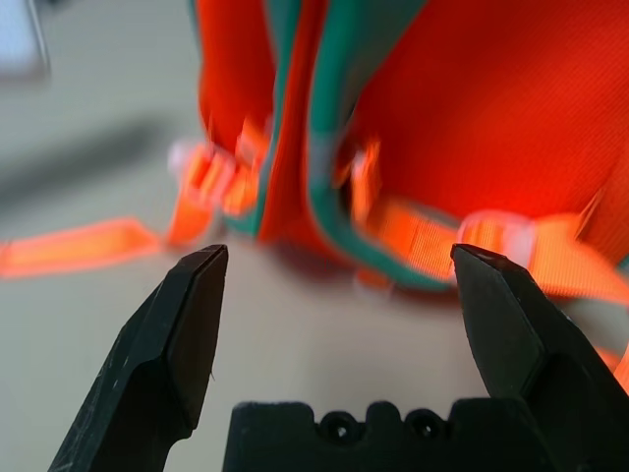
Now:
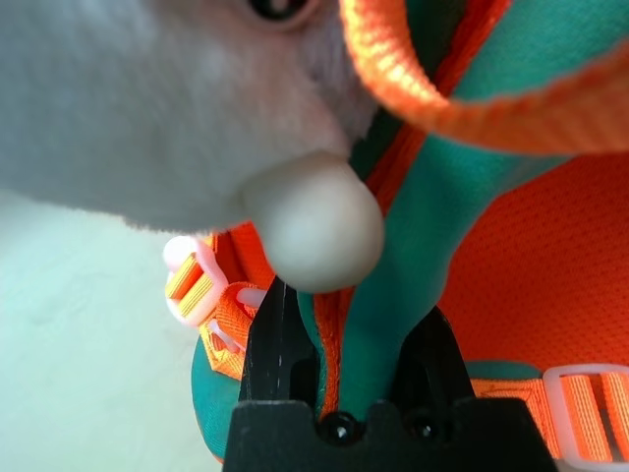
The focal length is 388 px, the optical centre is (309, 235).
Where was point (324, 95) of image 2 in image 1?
out of view
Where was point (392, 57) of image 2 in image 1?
out of view
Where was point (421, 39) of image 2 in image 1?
out of view
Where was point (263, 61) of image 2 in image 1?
out of view
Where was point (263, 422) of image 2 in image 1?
on the gripper
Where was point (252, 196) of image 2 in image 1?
out of view
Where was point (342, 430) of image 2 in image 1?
on the gripper
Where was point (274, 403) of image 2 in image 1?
on the gripper
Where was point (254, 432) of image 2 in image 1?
on the gripper
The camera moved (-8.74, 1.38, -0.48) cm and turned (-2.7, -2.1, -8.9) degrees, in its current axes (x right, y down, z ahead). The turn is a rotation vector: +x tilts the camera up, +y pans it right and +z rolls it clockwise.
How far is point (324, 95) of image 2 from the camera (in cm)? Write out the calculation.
Same point in image 1: out of view, so can't triangulate
Depth: about 5.8 cm
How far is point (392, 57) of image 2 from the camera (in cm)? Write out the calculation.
Same point in image 1: out of view, so can't triangulate
Depth: about 5.5 cm
